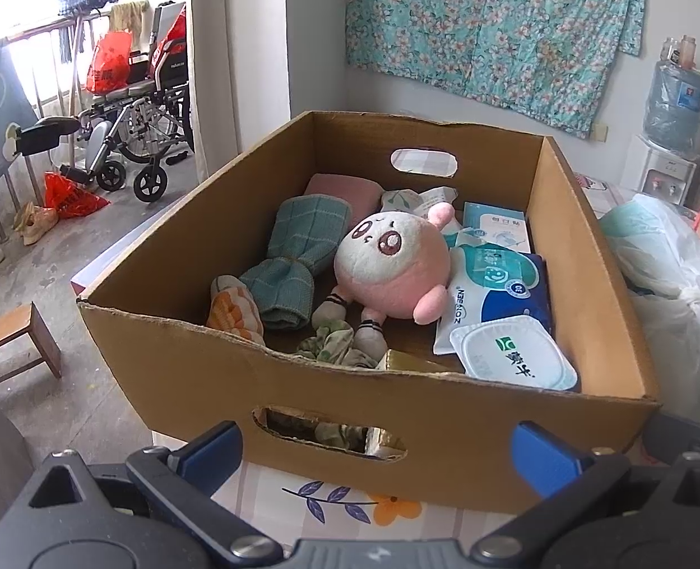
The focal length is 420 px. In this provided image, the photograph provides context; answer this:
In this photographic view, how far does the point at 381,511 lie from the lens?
22.6 cm

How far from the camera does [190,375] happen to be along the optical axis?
0.197m

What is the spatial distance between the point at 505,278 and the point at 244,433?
8.59 inches

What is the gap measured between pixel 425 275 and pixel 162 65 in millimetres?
1960

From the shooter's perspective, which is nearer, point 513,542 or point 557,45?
point 513,542

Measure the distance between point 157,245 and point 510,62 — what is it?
1.913 metres

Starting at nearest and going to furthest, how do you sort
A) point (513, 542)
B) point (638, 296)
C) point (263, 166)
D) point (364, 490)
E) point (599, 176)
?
point (513, 542) < point (364, 490) < point (638, 296) < point (263, 166) < point (599, 176)

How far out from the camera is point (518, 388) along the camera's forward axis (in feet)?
0.467

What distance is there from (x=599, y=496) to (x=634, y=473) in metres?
0.017

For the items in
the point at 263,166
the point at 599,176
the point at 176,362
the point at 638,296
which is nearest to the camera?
the point at 176,362

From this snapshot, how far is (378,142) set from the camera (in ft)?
1.596

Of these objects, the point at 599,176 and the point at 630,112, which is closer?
the point at 630,112

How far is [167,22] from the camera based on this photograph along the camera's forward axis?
6.142ft

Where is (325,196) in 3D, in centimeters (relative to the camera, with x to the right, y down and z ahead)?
(-2.4, -8.5, 40.0)

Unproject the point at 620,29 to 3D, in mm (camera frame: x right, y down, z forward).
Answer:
(1127, -1154, 1304)

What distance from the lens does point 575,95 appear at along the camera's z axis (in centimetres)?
157.7

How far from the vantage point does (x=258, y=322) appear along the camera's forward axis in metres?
0.286

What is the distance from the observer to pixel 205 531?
0.061 meters

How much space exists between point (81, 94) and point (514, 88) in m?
2.243

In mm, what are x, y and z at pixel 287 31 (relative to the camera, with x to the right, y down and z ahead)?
(-268, -1034, 1485)

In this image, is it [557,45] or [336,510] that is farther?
[557,45]

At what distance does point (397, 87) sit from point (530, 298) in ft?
6.496

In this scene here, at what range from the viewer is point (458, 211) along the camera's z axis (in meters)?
0.493
